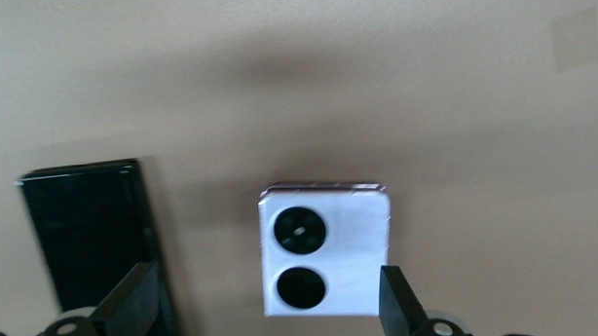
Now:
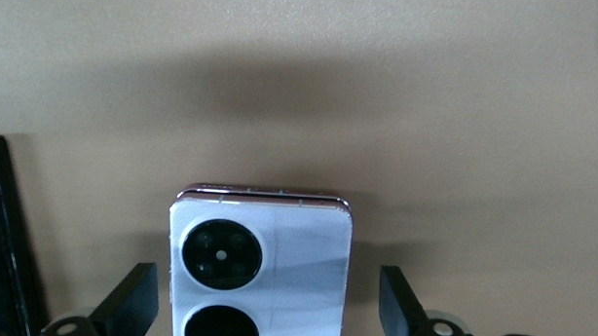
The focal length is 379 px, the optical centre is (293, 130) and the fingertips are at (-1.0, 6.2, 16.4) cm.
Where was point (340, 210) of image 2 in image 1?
[379, 195]
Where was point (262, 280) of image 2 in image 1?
[328, 246]
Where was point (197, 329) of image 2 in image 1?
[284, 284]
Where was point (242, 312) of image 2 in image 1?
[314, 270]
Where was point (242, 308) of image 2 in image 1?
[315, 267]
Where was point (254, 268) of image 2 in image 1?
[322, 239]
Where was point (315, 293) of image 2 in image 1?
[365, 254]
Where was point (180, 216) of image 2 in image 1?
[269, 206]
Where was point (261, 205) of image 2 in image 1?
[324, 195]
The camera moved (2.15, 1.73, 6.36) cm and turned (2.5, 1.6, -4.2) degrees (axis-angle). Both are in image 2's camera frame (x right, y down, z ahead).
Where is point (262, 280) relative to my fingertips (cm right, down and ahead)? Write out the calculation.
Same point in image 1: (328, 246)
Lens distortion: small
Without the rotation = (328, 246) rotated by (-2.5, -1.6, 4.2) degrees = (308, 266)
Shift in x = 308 - 262 = 46 px
Pixels from centre = 308 - 293 = 15 px
Depth = (focal length * move right - pixels from centre * move ahead) / shift = (379 * 2.15 - 15 * 6.36) / 46 = (814.85 - 95.4) / 46 = 719.45 / 46 = 15.6 cm
Right of the camera = (x - centre x) * depth / focal length = (262 - 293) * 15.6 / 379 = -1.3 cm
Down from the camera = (y - centre y) * depth / focal length = (280 - 130) * 15.6 / 379 = 6.2 cm
Offset = (right, down, depth) - fingertips = (-1.3, 6.2, 15.6) - (-1.0, 6.2, 16.4) = (-0.3, 0.0, -0.8) cm
Is that point where the fingertips would close? yes
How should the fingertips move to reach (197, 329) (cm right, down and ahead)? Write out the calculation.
Same point in image 1: (284, 284)
Lens distortion: small
Without the rotation = (284, 284) rotated by (-2.5, -1.6, 4.2) degrees = (261, 302)
Shift in x = 261 - 197 = 64 px
Pixels from centre = 261 - 293 = -32 px
Depth = (focal length * move right - pixels from centre * move ahead) / shift = (379 * 2.15 - (-32) * 6.36) / 64 = (814.85 - (-203.52)) / 64 = 1018.37 / 64 = 15.9 cm
Right of the camera = (x - centre x) * depth / focal length = (197 - 293) * 15.9 / 379 = -4.0 cm
Down from the camera = (y - centre y) * depth / focal length = (329 - 130) * 15.9 / 379 = 8.3 cm
Offset = (right, down, depth) - fingertips = (-4.0, 8.3, 15.9) - (-1.0, 6.2, 16.4) = (-3.0, 2.1, -0.5) cm
Is that point where the fingertips would close? no
